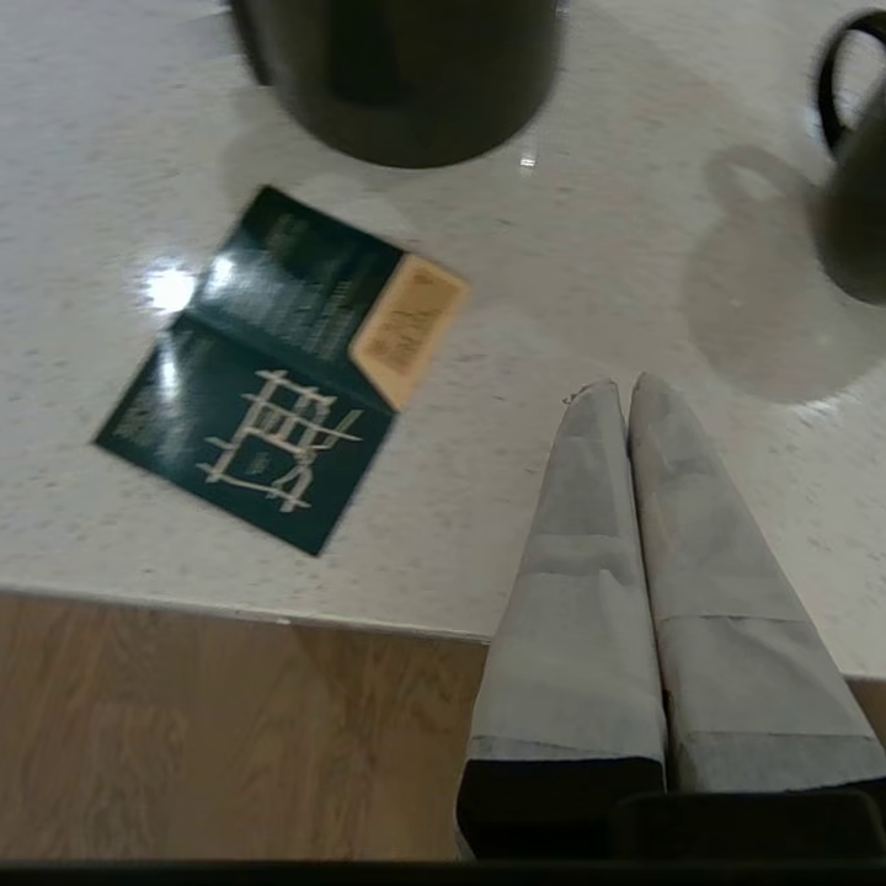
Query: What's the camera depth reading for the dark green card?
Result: Along the camera's viewing axis, the dark green card is 32 centimeters out.
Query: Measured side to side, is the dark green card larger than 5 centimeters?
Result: yes
